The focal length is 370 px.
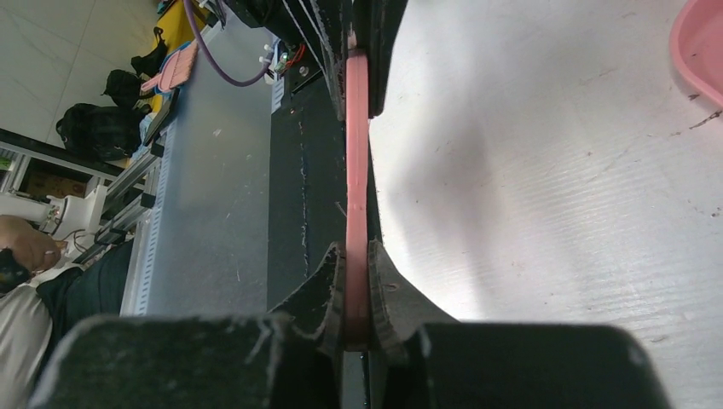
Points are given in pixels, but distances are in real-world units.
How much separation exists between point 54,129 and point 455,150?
2766 millimetres

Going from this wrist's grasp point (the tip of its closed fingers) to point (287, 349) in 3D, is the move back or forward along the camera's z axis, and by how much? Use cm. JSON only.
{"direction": "back", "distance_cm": 10.8}

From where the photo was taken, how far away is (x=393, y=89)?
0.383 metres

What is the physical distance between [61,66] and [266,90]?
2616 millimetres

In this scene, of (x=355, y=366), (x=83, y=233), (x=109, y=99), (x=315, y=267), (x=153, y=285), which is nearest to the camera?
(x=355, y=366)

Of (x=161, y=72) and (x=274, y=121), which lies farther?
(x=161, y=72)

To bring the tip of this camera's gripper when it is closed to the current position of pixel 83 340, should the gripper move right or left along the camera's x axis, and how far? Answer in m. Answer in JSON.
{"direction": "left", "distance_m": 0.024}

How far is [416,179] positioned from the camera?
1.081 ft

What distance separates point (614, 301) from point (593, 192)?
0.225 feet

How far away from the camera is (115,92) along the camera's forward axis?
2.371 m

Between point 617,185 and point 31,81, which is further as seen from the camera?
point 31,81

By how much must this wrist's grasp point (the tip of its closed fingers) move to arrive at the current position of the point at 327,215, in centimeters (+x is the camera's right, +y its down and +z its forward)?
(-3.5, -1.0, 24.4)

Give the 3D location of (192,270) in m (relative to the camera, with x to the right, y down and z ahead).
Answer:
(-0.255, 0.094, 0.551)

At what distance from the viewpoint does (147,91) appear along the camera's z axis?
90.3 cm

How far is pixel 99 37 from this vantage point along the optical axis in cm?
255.5

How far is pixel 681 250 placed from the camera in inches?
7.83

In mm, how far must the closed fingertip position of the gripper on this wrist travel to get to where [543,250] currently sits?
155

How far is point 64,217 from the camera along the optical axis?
2.749 ft

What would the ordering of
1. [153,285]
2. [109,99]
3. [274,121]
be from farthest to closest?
[109,99]
[153,285]
[274,121]

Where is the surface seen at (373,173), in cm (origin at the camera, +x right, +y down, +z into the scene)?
(1.2, -3.4, 36.5)

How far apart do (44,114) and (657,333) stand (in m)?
2.962

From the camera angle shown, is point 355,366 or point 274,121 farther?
point 274,121

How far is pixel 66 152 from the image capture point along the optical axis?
2219 mm

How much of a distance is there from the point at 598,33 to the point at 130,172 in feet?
2.966

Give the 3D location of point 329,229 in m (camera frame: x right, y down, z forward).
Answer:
(-0.034, 0.023, 0.385)

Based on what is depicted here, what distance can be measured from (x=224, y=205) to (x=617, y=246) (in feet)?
1.584

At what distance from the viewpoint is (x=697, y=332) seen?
0.186 m
